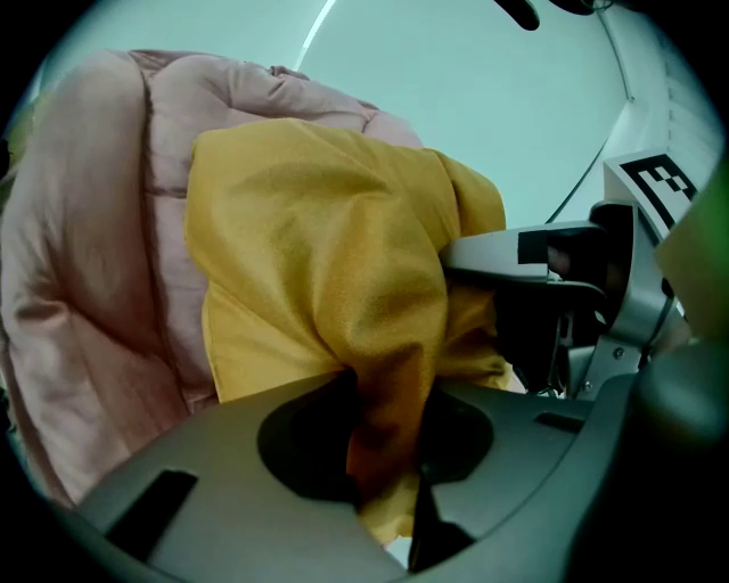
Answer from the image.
Work out how far the spot at <349, 200> is from the camera's viewpoint. It's 95 mm away.
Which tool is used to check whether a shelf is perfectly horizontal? A spirit level
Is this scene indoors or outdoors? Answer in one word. Indoors
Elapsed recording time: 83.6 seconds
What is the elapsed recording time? The elapsed recording time is 83.6 seconds.
I want to know how far the spot at <412, 343> is from the camera. Looks like 80 mm.
What's the camera depth reading for the pillow @ <341, 285>? 87 mm or so.
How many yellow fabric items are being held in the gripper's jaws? There is one yellow fabric item in the jaws.
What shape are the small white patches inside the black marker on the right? The small white patches are square.
